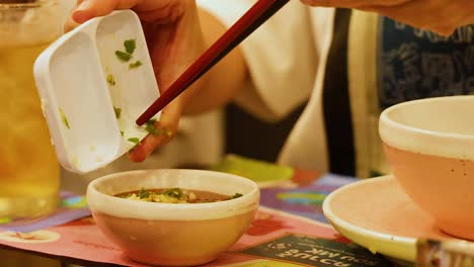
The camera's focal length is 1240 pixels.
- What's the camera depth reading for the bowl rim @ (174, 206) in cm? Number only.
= 73.0
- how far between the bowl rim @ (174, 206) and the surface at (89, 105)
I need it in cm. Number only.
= 10.4
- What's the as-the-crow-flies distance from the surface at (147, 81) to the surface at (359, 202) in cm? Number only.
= 16.3
